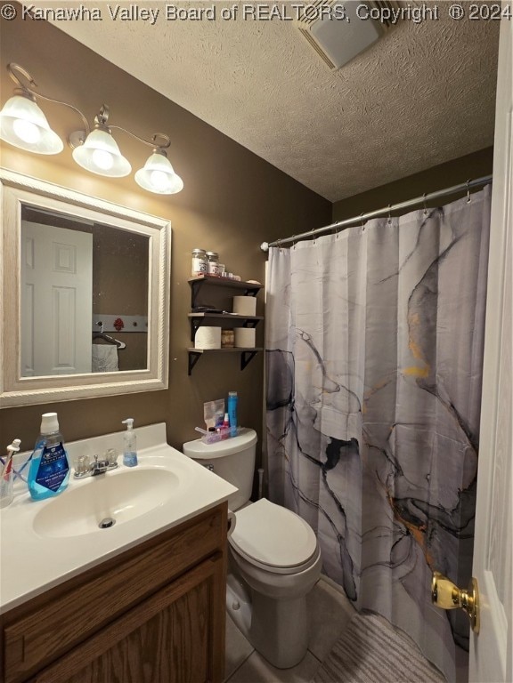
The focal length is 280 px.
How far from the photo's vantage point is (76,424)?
1077 mm

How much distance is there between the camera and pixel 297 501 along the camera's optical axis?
1.62 metres

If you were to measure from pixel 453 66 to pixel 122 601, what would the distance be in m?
2.13

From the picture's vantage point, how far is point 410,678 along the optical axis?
1098mm

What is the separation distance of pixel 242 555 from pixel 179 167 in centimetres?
176

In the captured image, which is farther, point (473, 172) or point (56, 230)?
point (473, 172)

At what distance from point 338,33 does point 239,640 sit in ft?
8.00

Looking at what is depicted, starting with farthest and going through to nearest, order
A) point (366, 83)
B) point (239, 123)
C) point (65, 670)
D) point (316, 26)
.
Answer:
point (239, 123), point (366, 83), point (316, 26), point (65, 670)

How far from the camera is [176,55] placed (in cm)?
109

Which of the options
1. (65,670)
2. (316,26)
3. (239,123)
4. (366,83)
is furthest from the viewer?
(239,123)

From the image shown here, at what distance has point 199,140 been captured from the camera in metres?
1.41

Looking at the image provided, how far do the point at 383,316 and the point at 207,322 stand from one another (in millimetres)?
872

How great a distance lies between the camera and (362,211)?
2078 millimetres

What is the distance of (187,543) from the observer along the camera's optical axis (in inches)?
33.5

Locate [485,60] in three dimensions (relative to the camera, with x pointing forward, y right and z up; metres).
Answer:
(1.07, 0.88, 1.08)

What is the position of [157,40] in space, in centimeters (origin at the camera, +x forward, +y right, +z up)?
(104, -37, 113)

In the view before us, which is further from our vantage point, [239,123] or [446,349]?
[239,123]

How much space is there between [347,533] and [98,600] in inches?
45.3

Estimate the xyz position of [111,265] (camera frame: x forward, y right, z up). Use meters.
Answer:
(1.16, -0.61, 0.32)

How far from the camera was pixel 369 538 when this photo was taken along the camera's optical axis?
4.42 ft

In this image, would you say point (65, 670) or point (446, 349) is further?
point (446, 349)

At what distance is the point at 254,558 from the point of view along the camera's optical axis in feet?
3.61

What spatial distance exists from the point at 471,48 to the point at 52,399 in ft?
6.59
